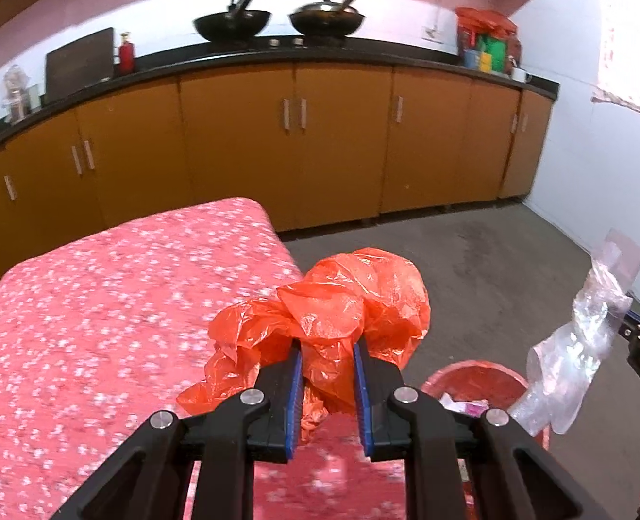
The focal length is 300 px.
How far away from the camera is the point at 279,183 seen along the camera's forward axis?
43.10 inches

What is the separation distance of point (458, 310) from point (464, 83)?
96.8 cm

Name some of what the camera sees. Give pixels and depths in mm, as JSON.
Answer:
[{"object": "crumpled orange bag", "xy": [346, 308], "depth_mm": 105}, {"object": "bin", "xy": [477, 376], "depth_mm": 494}, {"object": "table", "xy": [89, 327], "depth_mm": 269}]

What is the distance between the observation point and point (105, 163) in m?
0.800

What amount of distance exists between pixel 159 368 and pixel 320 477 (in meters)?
0.174

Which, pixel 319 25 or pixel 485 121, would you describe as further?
pixel 485 121

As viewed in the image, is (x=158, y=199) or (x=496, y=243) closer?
(x=158, y=199)

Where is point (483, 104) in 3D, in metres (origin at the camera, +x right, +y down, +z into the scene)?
(0.761, -0.740, 1.117)

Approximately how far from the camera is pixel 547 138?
1350 mm

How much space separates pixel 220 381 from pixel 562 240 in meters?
1.914

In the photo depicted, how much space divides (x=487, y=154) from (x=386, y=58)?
768 mm

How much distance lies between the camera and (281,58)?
81.2cm

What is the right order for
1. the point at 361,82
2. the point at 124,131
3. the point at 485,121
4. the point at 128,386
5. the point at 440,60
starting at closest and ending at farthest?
1. the point at 128,386
2. the point at 124,131
3. the point at 361,82
4. the point at 485,121
5. the point at 440,60

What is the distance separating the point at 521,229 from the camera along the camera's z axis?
140.5cm

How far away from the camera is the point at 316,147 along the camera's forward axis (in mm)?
1052

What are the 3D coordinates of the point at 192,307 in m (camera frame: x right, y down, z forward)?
(-0.140, 0.051, 0.304)

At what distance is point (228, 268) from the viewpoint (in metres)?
0.356

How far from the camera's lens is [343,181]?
1177 millimetres
